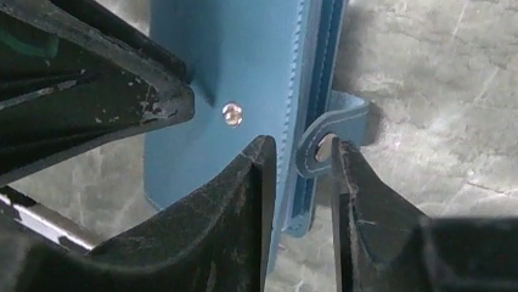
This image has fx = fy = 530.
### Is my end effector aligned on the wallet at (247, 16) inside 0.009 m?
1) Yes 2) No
2)

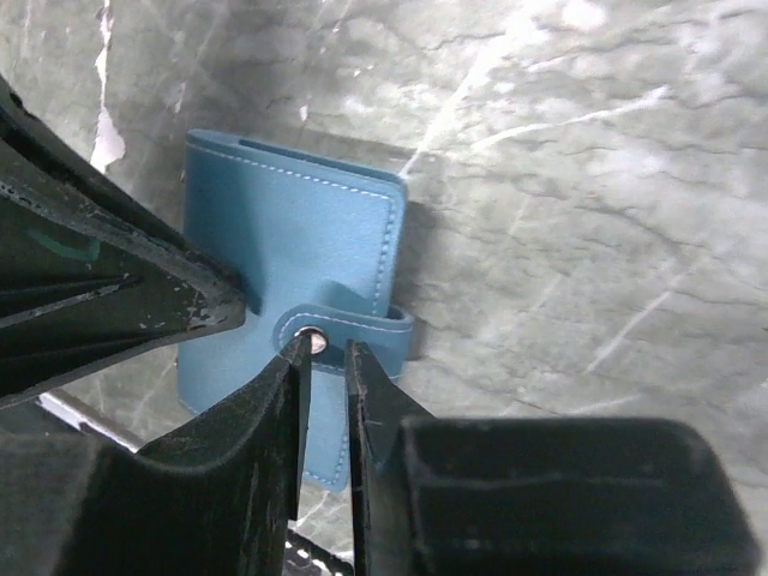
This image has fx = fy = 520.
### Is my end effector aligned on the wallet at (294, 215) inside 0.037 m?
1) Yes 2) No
1)

